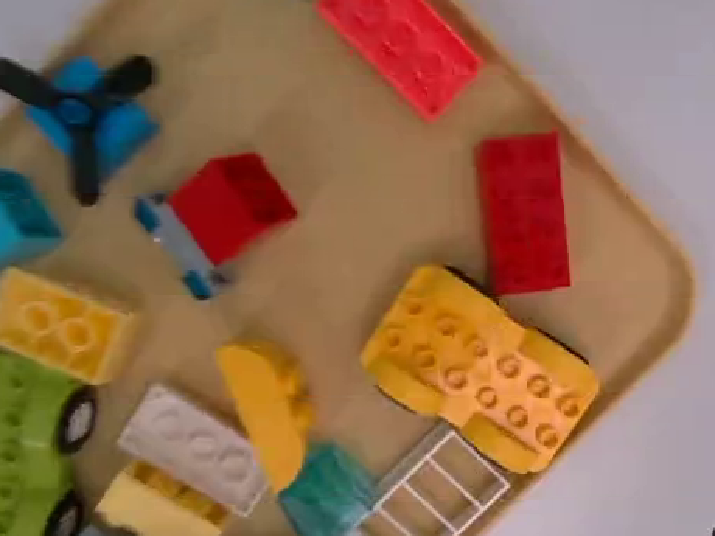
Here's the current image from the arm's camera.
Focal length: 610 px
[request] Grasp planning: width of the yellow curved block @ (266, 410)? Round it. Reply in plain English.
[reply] A grasp on the yellow curved block @ (266, 410) requires a jaw opening of about 3 cm.
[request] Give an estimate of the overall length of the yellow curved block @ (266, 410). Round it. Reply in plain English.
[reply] Based on the photo, the length of the yellow curved block @ (266, 410) is estimated at 6 cm.
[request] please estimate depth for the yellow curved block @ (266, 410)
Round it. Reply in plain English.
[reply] The distance from the camera to the yellow curved block @ (266, 410) comes out to 25 cm.
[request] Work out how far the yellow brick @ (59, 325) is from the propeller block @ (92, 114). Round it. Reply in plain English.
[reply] Between the yellow brick and the propeller block @ (92, 114), the distance is 8 cm.
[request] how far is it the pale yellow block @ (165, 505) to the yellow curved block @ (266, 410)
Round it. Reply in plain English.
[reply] Between the pale yellow block @ (165, 505) and the yellow curved block @ (266, 410), the distance is 6 cm.
